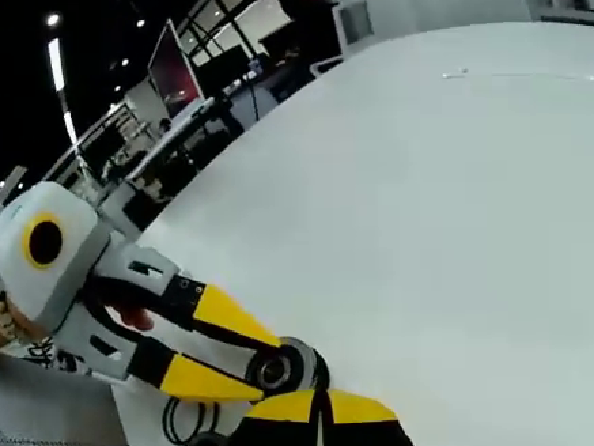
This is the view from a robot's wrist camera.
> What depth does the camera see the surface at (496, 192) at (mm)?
155mm
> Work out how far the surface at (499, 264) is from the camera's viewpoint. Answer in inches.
4.9in
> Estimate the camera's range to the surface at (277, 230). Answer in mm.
258mm
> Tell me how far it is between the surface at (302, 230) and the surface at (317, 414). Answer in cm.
16.7cm
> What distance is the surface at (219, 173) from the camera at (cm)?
50.3cm
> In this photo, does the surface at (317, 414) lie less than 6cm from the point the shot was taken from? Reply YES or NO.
NO
